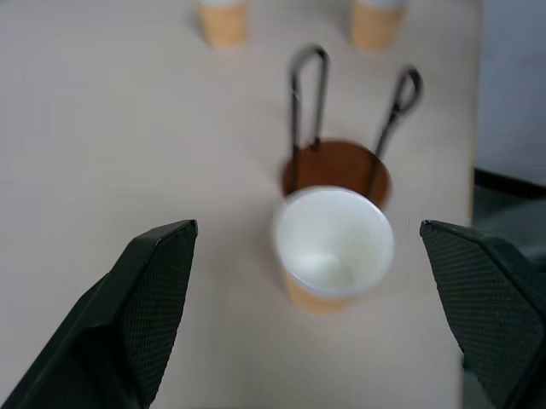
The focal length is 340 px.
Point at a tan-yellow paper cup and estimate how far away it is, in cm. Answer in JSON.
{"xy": [333, 238], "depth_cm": 25.8}
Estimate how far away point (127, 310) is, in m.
0.06
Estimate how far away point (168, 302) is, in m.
0.08
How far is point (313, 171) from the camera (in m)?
0.32
